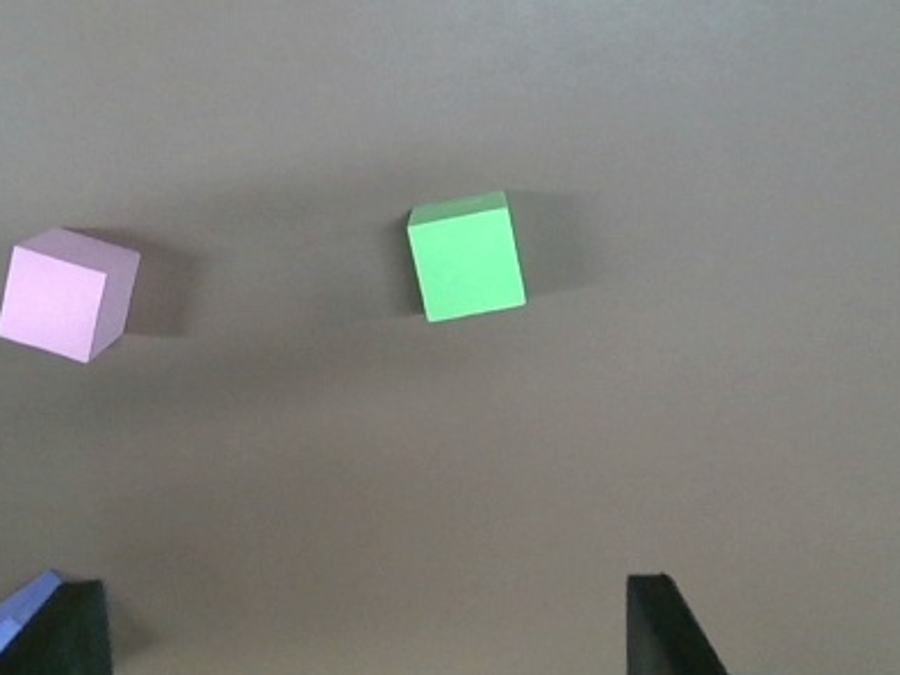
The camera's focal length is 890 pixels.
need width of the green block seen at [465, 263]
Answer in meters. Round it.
0.06 meters
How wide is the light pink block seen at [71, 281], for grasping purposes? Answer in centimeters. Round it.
7 centimeters
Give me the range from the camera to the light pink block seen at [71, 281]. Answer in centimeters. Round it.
53 centimeters
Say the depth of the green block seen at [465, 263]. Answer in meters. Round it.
0.52 meters
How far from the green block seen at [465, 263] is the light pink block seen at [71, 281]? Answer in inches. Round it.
9 inches
